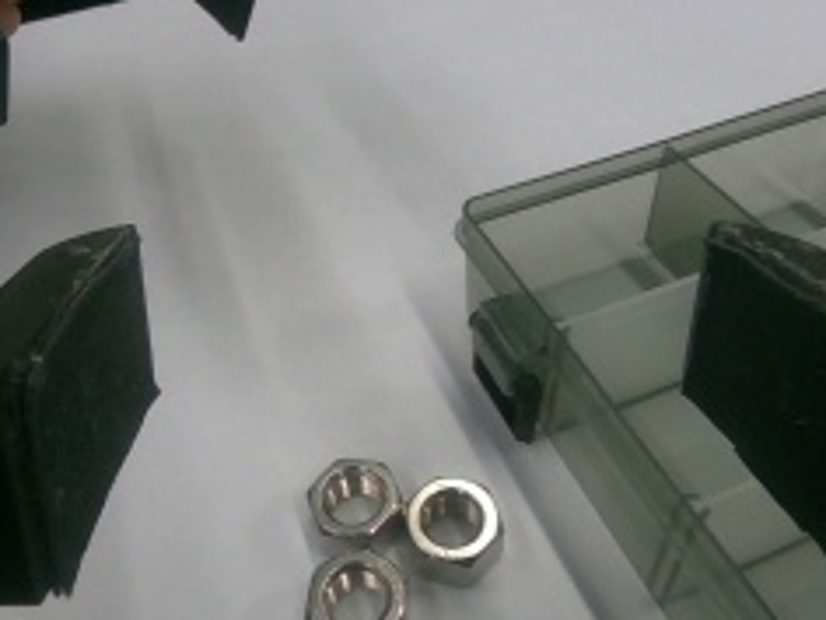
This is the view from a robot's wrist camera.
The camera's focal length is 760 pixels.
Width across the steel nut @ (355,499), please. [meters] Tell me briefly.
The true width of the steel nut @ (355,499) is 0.021 meters.
